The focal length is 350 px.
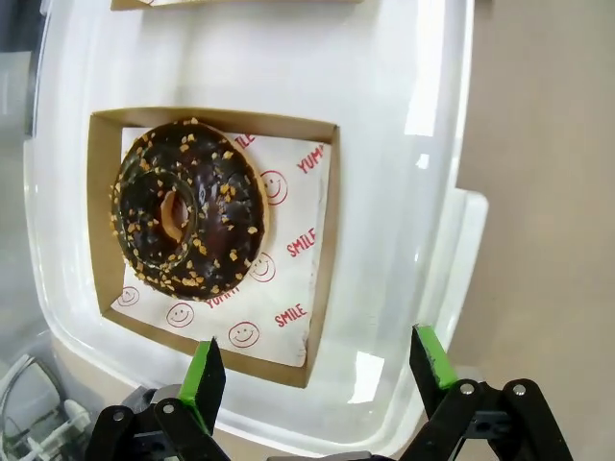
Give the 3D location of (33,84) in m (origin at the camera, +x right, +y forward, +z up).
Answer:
(-0.210, 0.188, 0.116)

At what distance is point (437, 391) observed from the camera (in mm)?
98

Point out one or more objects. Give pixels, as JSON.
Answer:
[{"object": "nut donut", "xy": [186, 221]}]

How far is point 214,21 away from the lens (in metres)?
0.16

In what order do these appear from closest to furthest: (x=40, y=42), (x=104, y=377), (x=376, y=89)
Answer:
(x=376, y=89) → (x=40, y=42) → (x=104, y=377)

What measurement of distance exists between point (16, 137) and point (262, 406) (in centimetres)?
27.2

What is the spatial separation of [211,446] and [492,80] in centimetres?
18.5

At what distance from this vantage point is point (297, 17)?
15.3cm

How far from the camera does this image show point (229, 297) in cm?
20.1

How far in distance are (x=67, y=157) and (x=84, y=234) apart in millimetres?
60

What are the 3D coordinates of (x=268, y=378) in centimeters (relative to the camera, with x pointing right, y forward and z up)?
(-2.0, 17.4, -7.6)

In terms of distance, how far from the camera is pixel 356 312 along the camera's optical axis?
0.600 ft

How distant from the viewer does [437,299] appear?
0.15 metres

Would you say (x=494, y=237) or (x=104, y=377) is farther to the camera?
(x=104, y=377)

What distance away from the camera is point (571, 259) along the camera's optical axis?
5.92 inches

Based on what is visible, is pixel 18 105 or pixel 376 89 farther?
pixel 18 105

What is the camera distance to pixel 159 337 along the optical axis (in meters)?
0.19

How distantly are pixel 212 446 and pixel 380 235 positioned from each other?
0.12m
